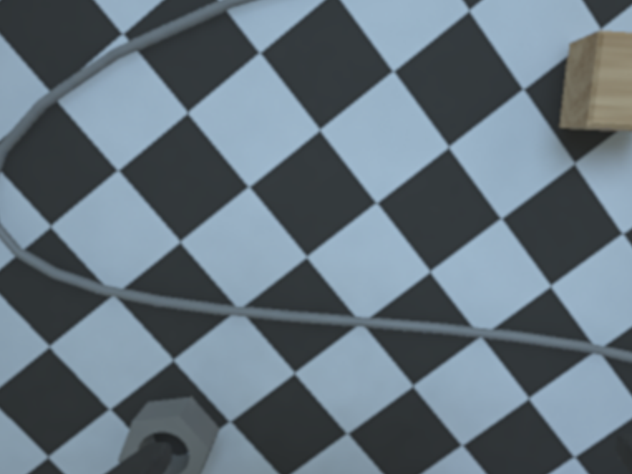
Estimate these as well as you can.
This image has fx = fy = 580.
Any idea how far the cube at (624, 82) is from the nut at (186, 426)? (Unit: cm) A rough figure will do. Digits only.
21
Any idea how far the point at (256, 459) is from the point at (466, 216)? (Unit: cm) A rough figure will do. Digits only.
14
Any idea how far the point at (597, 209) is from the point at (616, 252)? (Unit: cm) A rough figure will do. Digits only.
2
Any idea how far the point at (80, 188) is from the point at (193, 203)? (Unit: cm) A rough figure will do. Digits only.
4
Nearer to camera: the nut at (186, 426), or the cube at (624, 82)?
cube
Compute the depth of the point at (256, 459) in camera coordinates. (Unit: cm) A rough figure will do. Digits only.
25
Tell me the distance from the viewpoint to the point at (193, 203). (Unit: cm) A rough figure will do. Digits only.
24
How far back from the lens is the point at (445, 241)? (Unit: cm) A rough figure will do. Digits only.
23
